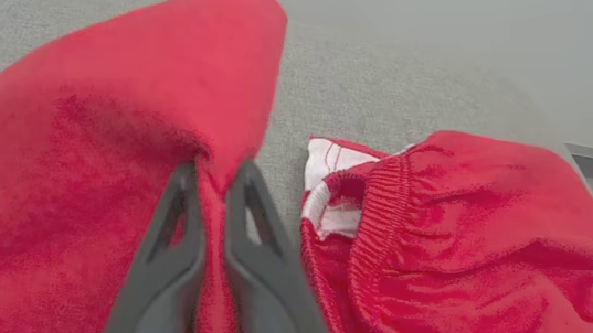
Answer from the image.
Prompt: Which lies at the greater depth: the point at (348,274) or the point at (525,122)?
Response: point at (525,122)

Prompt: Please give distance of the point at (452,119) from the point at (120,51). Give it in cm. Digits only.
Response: 29.7

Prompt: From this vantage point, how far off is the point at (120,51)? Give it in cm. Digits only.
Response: 11.3

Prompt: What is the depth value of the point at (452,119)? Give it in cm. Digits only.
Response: 37.6

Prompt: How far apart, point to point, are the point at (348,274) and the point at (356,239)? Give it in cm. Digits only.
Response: 1.4

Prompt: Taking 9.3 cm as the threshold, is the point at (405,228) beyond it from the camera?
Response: Yes.

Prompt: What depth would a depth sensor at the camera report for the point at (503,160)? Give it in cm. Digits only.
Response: 26.2

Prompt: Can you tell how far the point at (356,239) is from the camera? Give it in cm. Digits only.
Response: 22.6

